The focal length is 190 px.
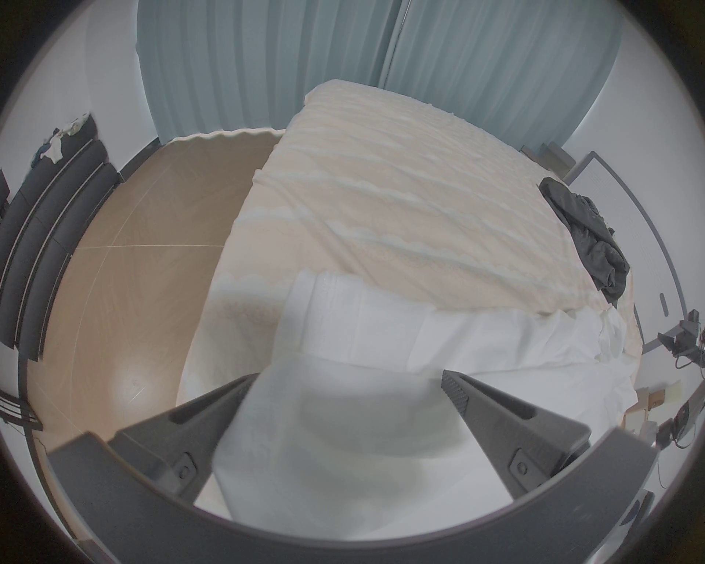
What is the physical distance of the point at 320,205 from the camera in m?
0.175

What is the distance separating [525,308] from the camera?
164 mm

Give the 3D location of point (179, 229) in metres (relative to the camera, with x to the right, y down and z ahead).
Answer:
(-0.708, -0.215, 0.596)

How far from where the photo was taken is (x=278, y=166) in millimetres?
208

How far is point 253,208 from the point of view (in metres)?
0.171

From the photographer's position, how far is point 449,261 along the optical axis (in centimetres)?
17.2

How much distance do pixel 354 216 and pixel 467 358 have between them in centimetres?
15.2

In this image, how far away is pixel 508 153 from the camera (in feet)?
1.985

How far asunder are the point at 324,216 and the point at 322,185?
0.050 meters

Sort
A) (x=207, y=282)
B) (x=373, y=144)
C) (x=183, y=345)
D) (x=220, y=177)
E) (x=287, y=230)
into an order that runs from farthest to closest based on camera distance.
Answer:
(x=220, y=177) > (x=207, y=282) > (x=183, y=345) > (x=373, y=144) > (x=287, y=230)

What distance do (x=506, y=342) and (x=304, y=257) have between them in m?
0.169

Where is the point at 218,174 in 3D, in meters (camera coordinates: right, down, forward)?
(-0.697, -0.561, 0.787)

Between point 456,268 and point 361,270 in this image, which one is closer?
point 361,270

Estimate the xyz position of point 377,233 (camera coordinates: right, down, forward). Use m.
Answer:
(0.023, -0.045, 0.171)

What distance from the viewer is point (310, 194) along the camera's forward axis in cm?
18.2

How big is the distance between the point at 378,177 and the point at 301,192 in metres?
0.100

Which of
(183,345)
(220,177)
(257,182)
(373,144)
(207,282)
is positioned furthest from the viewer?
(220,177)

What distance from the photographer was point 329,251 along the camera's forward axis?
5.91 inches

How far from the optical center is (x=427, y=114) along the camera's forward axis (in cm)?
52.7

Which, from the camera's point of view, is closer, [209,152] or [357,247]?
[357,247]

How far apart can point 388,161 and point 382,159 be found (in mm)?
10

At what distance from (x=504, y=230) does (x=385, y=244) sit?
21.0cm

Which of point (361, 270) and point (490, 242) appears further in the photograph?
point (490, 242)
